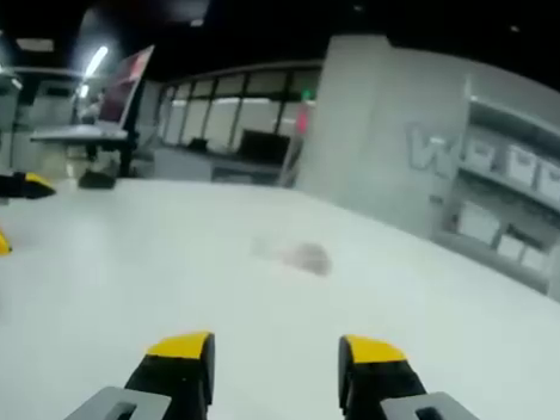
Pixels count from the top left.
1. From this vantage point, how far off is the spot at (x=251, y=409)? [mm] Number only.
123
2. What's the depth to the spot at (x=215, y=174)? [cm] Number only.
233.8
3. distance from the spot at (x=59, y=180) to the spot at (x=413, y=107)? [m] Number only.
2.892
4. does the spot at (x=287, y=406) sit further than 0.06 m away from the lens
yes
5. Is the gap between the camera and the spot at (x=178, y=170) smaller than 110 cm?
no
